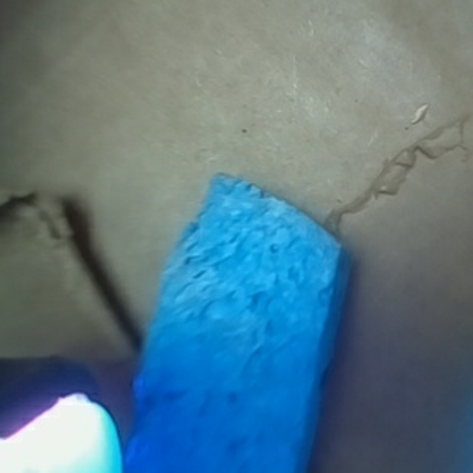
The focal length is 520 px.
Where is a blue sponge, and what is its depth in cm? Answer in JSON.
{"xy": [254, 281], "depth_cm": 7.5}
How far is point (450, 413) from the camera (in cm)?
9.4
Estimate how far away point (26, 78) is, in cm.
9.6
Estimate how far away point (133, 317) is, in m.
0.096
